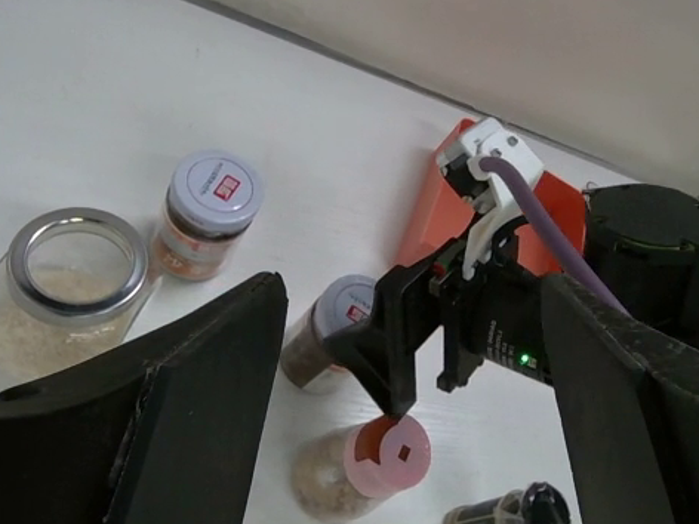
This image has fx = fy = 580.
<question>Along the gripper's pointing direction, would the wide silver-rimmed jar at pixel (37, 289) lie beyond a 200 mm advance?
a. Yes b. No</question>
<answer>b</answer>
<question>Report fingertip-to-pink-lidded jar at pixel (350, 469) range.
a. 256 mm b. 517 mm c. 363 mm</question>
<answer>a</answer>
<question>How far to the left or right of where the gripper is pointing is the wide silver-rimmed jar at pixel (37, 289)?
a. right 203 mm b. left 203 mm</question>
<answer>b</answer>
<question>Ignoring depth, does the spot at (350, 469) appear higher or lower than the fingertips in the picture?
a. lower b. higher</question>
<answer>a</answer>
